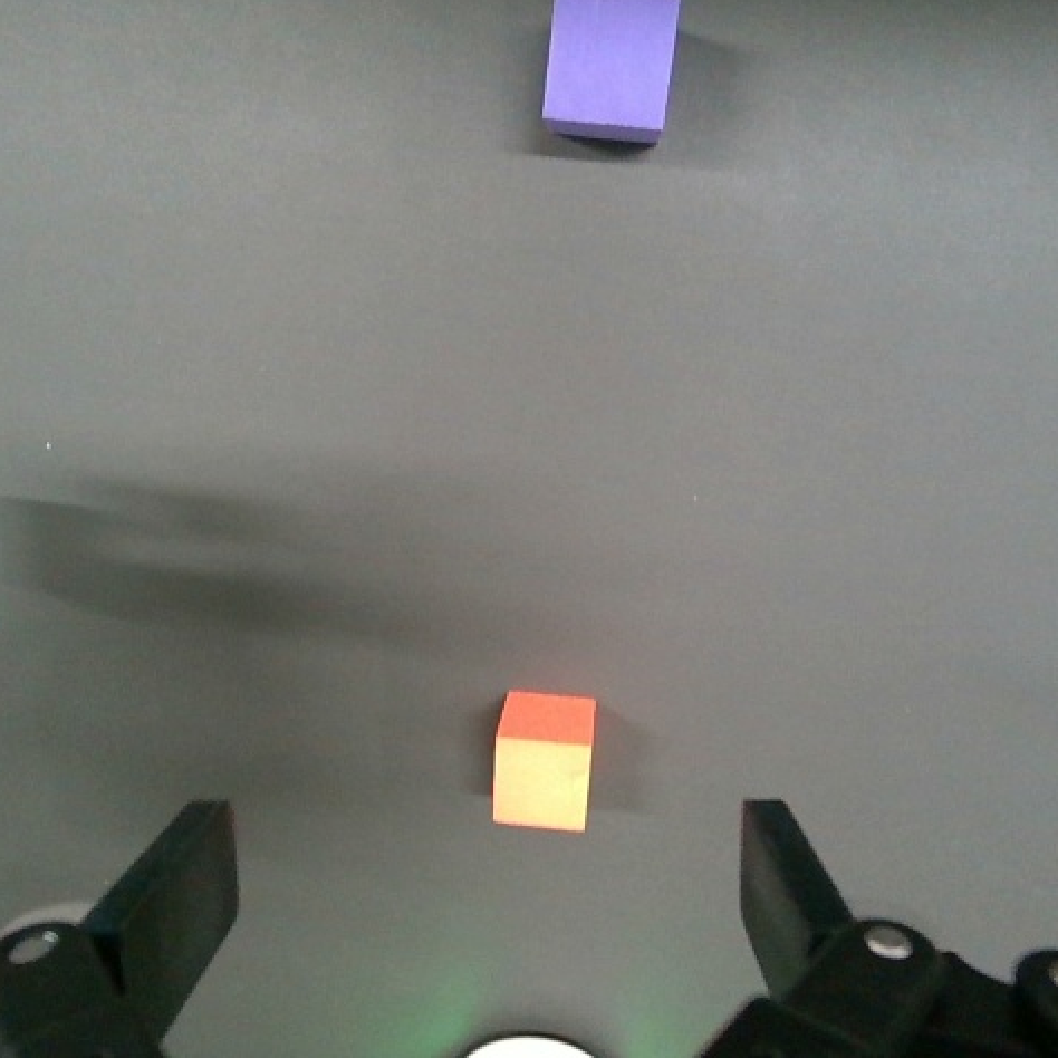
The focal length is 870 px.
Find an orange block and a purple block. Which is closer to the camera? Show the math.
Orange block: pixel (545, 762), depth ≈ 54.0 cm
Purple block: pixel (608, 61), depth ≈ 42.1 cm
Depths: 42.1 < 54.0
Closer: purple block
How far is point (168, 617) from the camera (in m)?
0.606
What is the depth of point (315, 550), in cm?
57.9
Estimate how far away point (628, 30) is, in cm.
41.7
